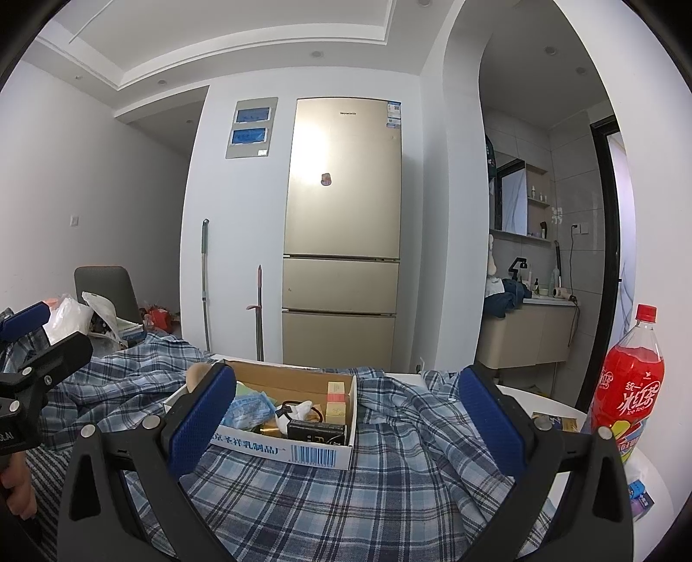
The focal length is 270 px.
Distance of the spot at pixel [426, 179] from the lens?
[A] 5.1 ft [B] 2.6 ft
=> A
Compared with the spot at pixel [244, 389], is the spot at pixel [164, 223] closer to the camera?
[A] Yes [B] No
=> B
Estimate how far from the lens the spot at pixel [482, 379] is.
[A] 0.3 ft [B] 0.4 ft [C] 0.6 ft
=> A
